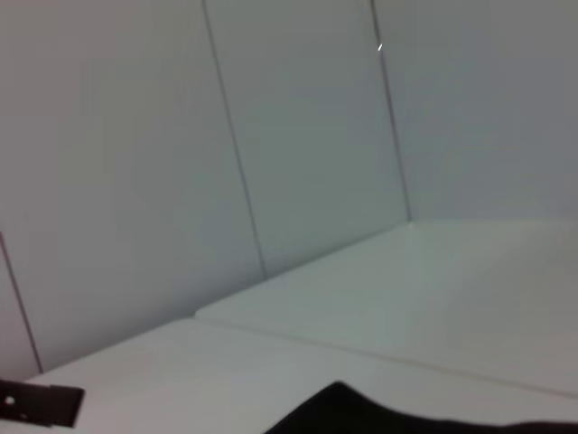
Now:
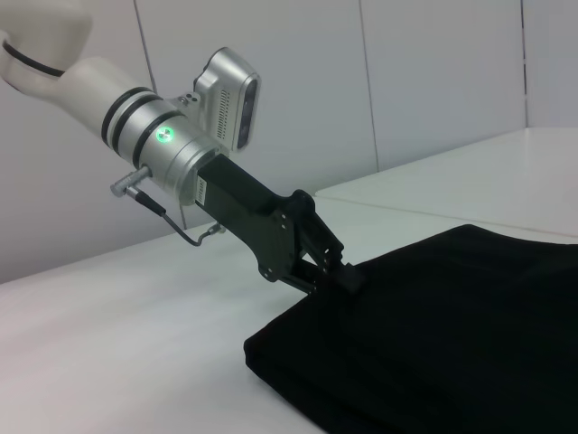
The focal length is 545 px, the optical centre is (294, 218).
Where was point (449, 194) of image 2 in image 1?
[334, 314]
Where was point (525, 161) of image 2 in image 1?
[411, 264]
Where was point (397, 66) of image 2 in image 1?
[277, 171]
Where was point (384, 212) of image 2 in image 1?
[265, 342]
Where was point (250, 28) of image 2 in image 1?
[111, 143]
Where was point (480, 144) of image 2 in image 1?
[370, 241]
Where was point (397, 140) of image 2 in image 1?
[285, 245]
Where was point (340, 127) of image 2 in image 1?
[221, 237]
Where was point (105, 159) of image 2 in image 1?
out of view
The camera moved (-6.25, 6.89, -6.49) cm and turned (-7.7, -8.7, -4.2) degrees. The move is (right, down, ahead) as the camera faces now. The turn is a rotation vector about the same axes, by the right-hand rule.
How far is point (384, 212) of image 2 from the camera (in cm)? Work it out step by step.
Same point in image 1: (265, 342)
Lens distortion: small
With the camera's turn undone = (265, 342) rotated by (7.7, 8.7, 4.2) degrees = (342, 268)
Parallax in y = 268 - 212 = 56 px
Pixels from centre = 268 - 218 = 50 px
Depth = (focal length × move down - pixels from centre × move ahead) / parallax = (545 × 6.89 - 50 × (-6.49)) / 56 = (3755.05 - (-324.5)) / 56 = 4079.55 / 56 = 72.8 cm
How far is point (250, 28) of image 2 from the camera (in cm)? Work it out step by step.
Same point in image 1: (111, 143)
Lens distortion: small
With the camera's turn undone = (111, 143) rotated by (7.7, 8.7, 4.2) degrees = (204, 61)
Parallax in x = 204 - 250 = -46 px
Pixels from centre = 204 - 294 = -90 px
Depth = (focal length × move right - pixels from centre × move ahead) / parallax = (545 × (-6.25) - (-90) × (-6.49)) / (-46) = (-3406.25 - 584.1) / (-46) = -3990.35 / (-46) = 86.7 cm
